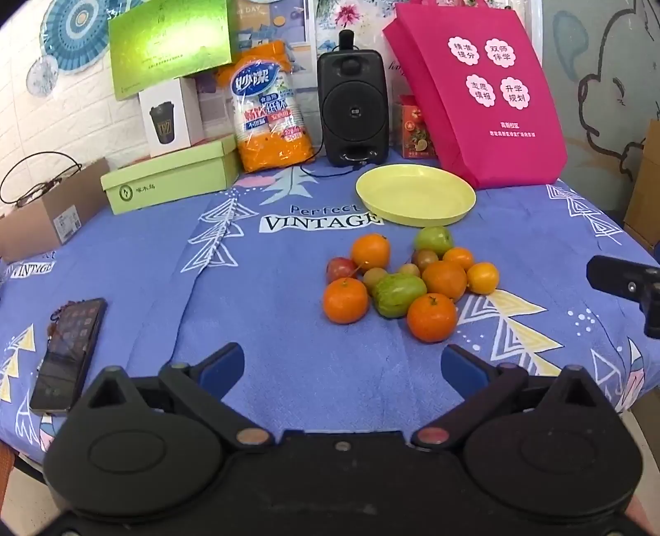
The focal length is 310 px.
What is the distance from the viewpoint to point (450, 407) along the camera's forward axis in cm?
19.0

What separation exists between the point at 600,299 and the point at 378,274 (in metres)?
0.247

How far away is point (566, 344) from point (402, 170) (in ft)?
1.293

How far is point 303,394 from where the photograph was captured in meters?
0.212

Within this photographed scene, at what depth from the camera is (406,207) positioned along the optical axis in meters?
0.432

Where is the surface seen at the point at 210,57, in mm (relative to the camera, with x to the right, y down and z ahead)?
(-246, -403, 433)

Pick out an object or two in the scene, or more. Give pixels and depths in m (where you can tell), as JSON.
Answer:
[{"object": "green apple", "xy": [433, 240], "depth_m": 0.319}, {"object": "pink bag", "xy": [474, 95], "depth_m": 0.454}, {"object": "green ridged fruit", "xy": [398, 295], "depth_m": 0.256}, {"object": "cardboard box", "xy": [45, 214]}, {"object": "empty yellow plate", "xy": [416, 193], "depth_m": 0.466}, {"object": "black speaker", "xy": [353, 107], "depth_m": 0.504}]

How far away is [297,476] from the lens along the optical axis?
0.047 meters

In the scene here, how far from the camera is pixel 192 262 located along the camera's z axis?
352 mm

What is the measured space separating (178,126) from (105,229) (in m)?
0.245

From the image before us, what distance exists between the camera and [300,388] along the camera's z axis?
21.6 centimetres

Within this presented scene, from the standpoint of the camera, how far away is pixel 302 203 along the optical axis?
1.514ft

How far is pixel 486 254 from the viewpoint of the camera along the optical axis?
33.5 centimetres

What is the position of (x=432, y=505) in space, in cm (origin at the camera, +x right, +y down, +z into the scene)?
(1.5, 3.9, 3.9)

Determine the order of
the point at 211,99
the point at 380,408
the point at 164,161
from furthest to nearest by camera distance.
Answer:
1. the point at 211,99
2. the point at 164,161
3. the point at 380,408

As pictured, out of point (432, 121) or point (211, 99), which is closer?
point (432, 121)

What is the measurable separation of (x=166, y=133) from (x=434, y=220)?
516 mm

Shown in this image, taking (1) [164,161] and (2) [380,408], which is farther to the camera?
(1) [164,161]
